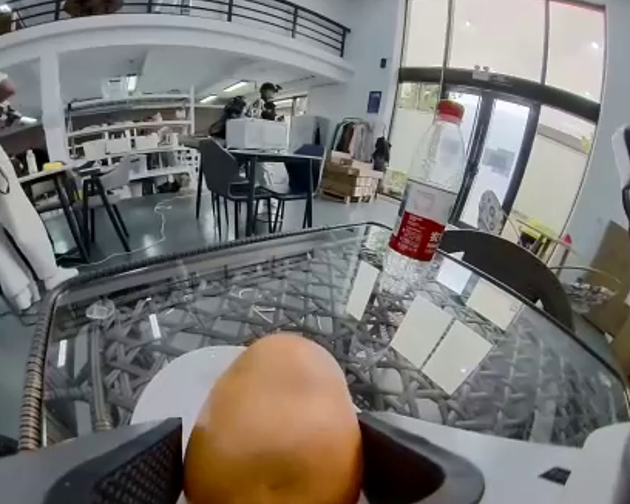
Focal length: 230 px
What's the distance to the spot at (295, 127) from the camera position?
Roughly 17.5 feet.
Based on this photo, what's the distance between the spot at (476, 211) and the spot at (295, 127)?
Around 13.3 feet.
What's the range from the camera to the spot at (104, 198)?
Its depth is about 4.1 feet.
Could you work out the distance between the spot at (419, 218) and the spot at (104, 198)?
About 6.1 feet, straight-line.
What's the distance to the spot at (74, 303) from the camera position?
Close to 0.6 feet.
Say how far the spot at (380, 115) is from the spot at (74, 303).
Around 17.3 feet, point to point.
The spot at (176, 356) or the spot at (419, 218): which one is nearer the camera?
The spot at (176, 356) is closest.
Distance of the spot at (476, 211) from the lens?
It's about 12.4 feet away.
